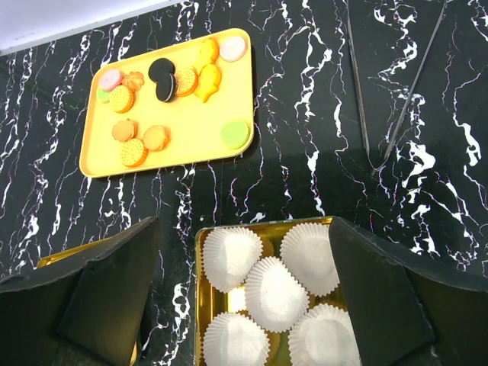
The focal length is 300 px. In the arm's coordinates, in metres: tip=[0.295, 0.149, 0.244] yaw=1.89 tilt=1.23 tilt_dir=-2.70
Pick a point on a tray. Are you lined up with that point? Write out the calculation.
Tray: at (194, 121)
Going straight down, the gripper lands at: (305, 260)
Offset right in the picture ≈ -0.160 m
Offset up in the picture ≈ 0.216 m
Picture right, in the arm's axes = (cos(yaw), sin(yaw)) = (cos(1.89), sin(1.89)) = (-0.314, 0.949)
Picture up, in the arm's axes = (-sin(yaw), cos(yaw)) = (-0.949, -0.314)
Move = offset right × picture right + offset up × picture up = -0.160 × (-0.314, 0.949) + 0.216 × (-0.949, -0.314) = (-0.155, -0.220) m
Target = tip + move = (0.295, 0.149) + (-0.155, -0.220) = (0.140, -0.071) m
Distance to move = √((-0.155)² + (-0.220)²) = 0.269 m
Lined up (within 0.02 m)? 0.269 ≥ 0.02, so no
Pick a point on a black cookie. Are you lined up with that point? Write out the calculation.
Black cookie: at (162, 66)
Going straight down, the gripper lands at: (305, 260)
Offset right in the picture ≈ -0.216 m
Offset up in the picture ≈ 0.322 m
Picture right, in the arm's axes = (cos(yaw), sin(yaw)) = (cos(1.89), sin(1.89)) = (-0.314, 0.949)
Picture up, in the arm's axes = (-sin(yaw), cos(yaw)) = (-0.949, -0.314)
Move = offset right × picture right + offset up × picture up = -0.216 × (-0.314, 0.949) + 0.322 × (-0.949, -0.314) = (-0.238, -0.306) m
Target = tip + move = (0.295, 0.149) + (-0.238, -0.306) = (0.057, -0.157) m
Distance to move = √((-0.238)² + (-0.306)²) = 0.388 m
Lined up (within 0.02 m)? 0.388 ≥ 0.02, so no
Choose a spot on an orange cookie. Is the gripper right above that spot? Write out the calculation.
Orange cookie: at (133, 152)
Going straight down, the gripper lands at: (305, 260)
Offset right in the picture ≈ -0.260 m
Offset up in the picture ≈ 0.176 m
Picture right, in the arm's axes = (cos(yaw), sin(yaw)) = (cos(1.89), sin(1.89)) = (-0.314, 0.949)
Picture up, in the arm's axes = (-sin(yaw), cos(yaw)) = (-0.949, -0.314)
Move = offset right × picture right + offset up × picture up = -0.260 × (-0.314, 0.949) + 0.176 × (-0.949, -0.314) = (-0.085, -0.302) m
Target = tip + move = (0.295, 0.149) + (-0.085, -0.302) = (0.210, -0.153) m
Distance to move = √((-0.085)² + (-0.302)²) = 0.314 m
Lined up (within 0.02 m)? 0.314 ≥ 0.02, so no
